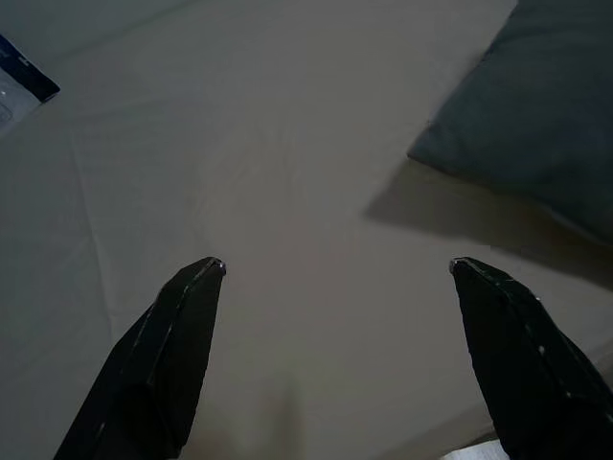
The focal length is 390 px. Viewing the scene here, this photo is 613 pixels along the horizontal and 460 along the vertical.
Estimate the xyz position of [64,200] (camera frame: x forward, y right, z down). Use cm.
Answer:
(51.9, -32.3, -3.6)

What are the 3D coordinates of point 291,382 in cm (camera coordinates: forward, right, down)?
(31.5, -1.3, 12.4)

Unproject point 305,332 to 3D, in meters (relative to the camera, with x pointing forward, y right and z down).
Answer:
(0.340, -0.003, 0.090)

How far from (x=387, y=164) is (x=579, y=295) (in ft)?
0.731

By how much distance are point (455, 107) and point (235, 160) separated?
264mm

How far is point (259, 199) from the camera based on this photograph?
44.4 centimetres

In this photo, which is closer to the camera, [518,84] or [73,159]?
[518,84]

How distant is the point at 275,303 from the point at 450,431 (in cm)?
17.4

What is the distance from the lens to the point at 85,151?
0.579 m

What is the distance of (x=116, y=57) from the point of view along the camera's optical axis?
0.787 meters

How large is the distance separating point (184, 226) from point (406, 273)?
245mm

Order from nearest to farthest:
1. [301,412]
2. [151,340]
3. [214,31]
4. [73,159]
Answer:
[151,340], [301,412], [73,159], [214,31]

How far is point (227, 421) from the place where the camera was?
30.3 cm

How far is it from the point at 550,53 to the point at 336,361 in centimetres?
33.4

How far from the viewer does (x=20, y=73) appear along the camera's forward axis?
74.0 cm

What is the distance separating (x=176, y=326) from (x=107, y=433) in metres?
0.022

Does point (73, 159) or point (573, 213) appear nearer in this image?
point (573, 213)

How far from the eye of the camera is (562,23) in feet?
1.242

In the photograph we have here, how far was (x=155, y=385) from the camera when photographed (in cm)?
6.8

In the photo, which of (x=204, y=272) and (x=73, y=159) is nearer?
(x=204, y=272)

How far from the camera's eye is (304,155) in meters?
0.475

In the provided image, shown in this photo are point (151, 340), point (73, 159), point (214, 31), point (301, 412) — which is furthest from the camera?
point (214, 31)

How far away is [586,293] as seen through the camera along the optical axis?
32.7 centimetres
